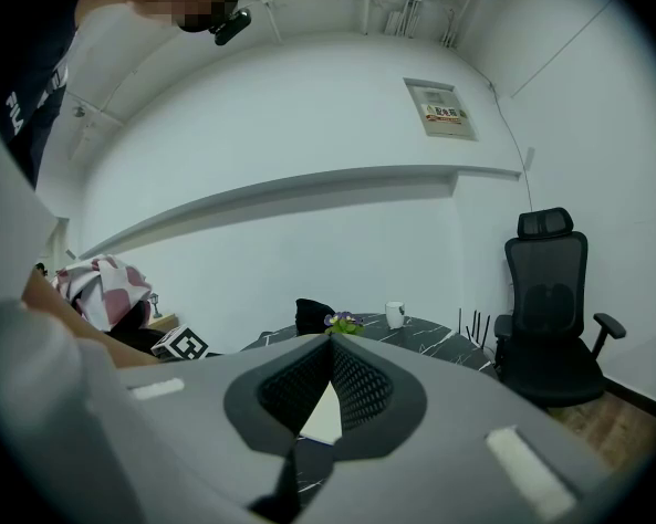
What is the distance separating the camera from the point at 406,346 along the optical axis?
0.467 meters

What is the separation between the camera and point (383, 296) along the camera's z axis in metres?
0.945

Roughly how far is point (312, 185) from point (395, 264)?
0.678 meters

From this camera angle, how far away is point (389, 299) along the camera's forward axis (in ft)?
3.096

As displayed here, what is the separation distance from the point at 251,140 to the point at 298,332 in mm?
1043

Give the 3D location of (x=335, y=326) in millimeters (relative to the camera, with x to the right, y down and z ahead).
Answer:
(21, 179, 446)

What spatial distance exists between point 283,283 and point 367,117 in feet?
3.559

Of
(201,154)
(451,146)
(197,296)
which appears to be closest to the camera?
(451,146)

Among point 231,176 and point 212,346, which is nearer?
point 231,176

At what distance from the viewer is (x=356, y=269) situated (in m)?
0.946

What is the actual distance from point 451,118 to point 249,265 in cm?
167.2

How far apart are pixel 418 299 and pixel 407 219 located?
0.489 meters

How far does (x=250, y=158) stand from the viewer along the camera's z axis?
31.32 inches

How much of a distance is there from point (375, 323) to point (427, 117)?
127.6cm

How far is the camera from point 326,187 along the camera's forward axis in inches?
36.73

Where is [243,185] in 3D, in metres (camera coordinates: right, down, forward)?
(-0.458, -0.412, 0.804)

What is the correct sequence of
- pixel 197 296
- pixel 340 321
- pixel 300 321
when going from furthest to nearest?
1. pixel 197 296
2. pixel 300 321
3. pixel 340 321

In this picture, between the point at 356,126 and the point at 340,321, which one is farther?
the point at 356,126

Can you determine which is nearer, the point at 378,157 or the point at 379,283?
the point at 378,157

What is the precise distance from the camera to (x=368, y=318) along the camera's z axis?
75.6 cm

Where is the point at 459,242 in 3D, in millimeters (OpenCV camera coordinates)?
(840, -119, 894)

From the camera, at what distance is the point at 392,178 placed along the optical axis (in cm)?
90.7

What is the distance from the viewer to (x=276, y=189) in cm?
91.2
